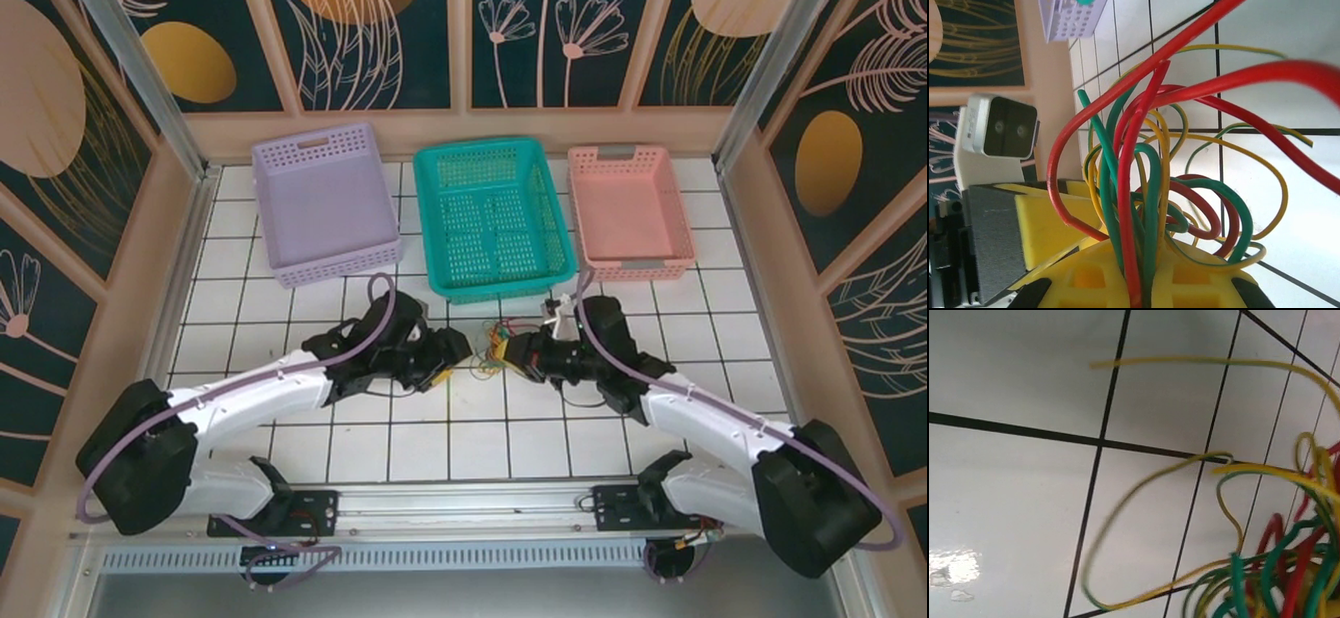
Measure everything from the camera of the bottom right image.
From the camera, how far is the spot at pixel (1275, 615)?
The camera is 119 mm from the spot at pixel (1275, 615).
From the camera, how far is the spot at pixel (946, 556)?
The camera is 161 mm from the spot at pixel (946, 556).
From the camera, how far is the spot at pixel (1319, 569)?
The camera is 121 mm from the spot at pixel (1319, 569).
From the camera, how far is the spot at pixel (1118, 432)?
The camera is 218 mm from the spot at pixel (1118, 432).
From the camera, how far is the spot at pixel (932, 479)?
The camera is 151 mm from the spot at pixel (932, 479).
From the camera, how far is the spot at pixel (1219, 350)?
The camera is 268 mm from the spot at pixel (1219, 350).
